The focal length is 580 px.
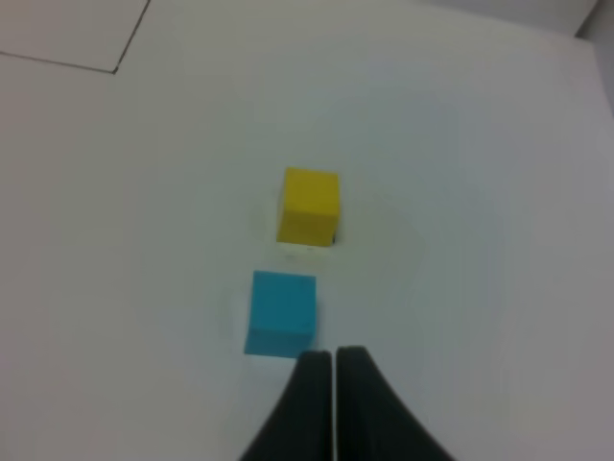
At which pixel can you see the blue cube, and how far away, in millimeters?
(283,311), 357 millimeters

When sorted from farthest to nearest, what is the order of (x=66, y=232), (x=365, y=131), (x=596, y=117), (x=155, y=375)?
(x=596, y=117), (x=365, y=131), (x=66, y=232), (x=155, y=375)

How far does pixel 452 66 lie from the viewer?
24.01 inches

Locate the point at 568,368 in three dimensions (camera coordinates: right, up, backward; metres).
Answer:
(0.183, -0.097, -0.416)

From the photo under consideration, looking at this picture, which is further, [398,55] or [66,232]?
[398,55]

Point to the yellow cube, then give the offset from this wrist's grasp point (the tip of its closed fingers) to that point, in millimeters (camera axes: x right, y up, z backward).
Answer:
(309, 206), offset (-2, 47, -287)

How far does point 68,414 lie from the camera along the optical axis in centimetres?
33.4

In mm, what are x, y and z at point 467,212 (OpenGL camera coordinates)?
(132, 15, -488)

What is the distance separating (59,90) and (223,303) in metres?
0.237

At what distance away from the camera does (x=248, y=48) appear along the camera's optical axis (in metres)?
0.565

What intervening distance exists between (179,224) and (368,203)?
5.97 inches

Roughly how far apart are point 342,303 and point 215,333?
9.1 cm

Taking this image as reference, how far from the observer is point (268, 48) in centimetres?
57.0

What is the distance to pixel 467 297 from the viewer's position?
17.18 inches

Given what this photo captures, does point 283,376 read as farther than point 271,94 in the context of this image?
No

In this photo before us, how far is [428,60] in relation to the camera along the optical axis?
609 mm

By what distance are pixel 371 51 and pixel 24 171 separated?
349mm

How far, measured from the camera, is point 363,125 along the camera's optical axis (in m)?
0.530

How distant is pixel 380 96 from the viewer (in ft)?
1.833
